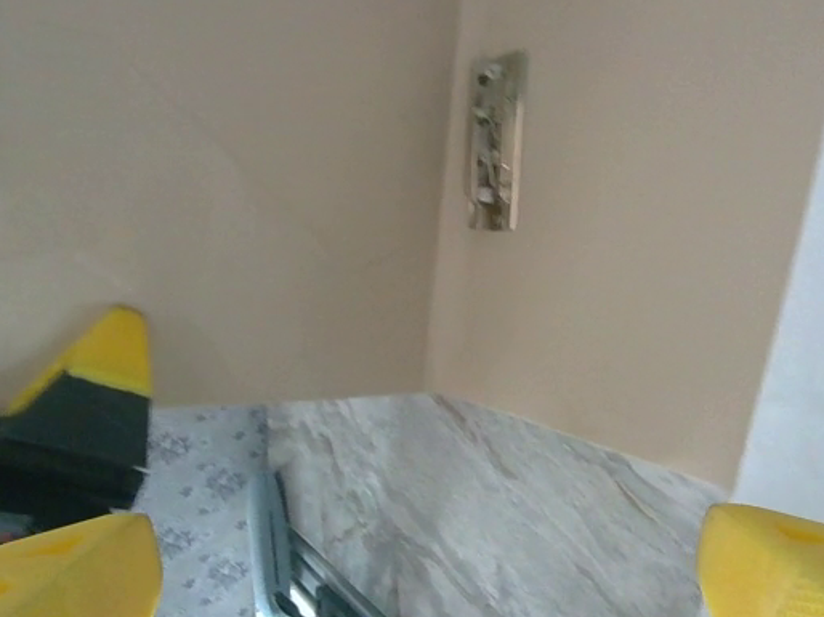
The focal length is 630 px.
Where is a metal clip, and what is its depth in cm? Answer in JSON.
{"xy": [496, 141], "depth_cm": 36.8}
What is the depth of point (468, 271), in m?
0.398
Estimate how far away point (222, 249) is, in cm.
30.8
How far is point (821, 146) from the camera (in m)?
0.223
